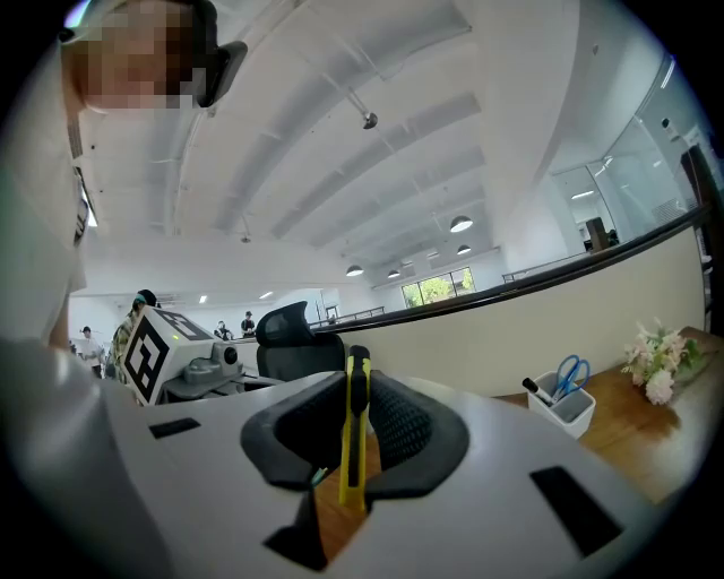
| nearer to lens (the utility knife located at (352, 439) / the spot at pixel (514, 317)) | the utility knife located at (352, 439) |
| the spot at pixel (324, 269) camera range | 558 cm |
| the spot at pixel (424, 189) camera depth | 360 cm |
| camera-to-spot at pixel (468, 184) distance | 346 cm |
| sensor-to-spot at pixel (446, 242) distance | 569 cm |
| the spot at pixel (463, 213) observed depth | 443 cm |
